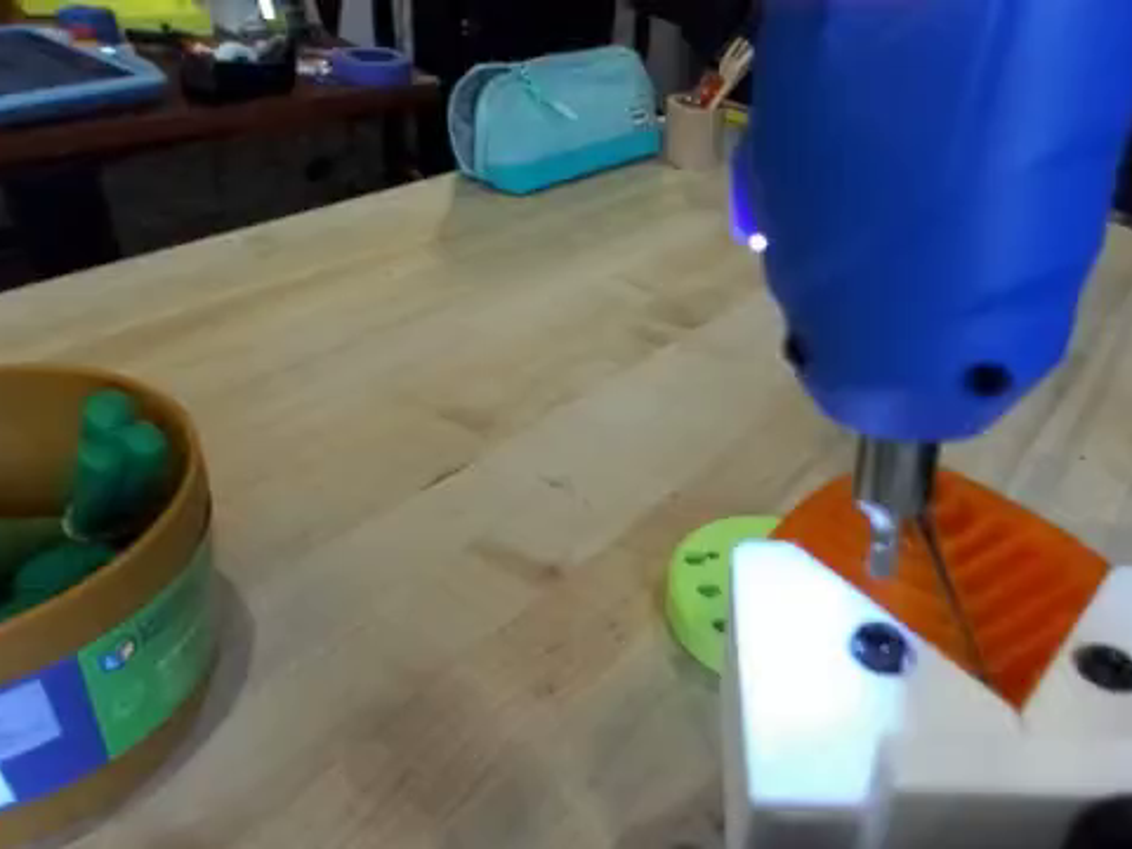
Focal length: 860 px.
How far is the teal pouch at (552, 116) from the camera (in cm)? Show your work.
Actual span ≈ 11.1 cm
Edge pixels: (544, 58), (561, 179)
Apparent span = √((561 - 544)² + (179 - 58)²) = 122 px
Depth = focal length · actual span / apparent span = 860 · 11.1 / 122 = 78.2 cm
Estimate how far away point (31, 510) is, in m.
0.328
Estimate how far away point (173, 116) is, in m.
1.114
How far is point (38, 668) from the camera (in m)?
0.236
